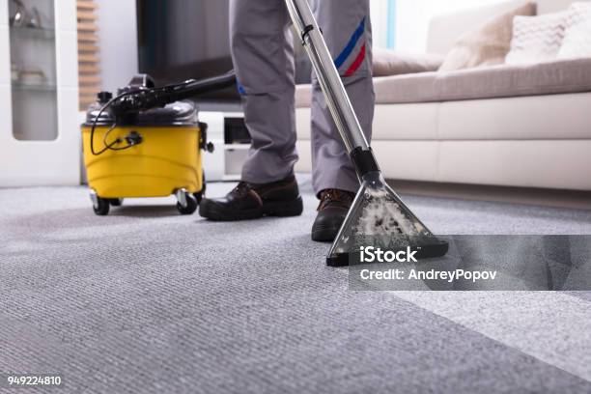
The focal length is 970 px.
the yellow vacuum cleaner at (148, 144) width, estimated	0.43 m.
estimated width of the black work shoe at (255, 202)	0.10 m.
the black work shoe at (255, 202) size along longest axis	0.28 m.
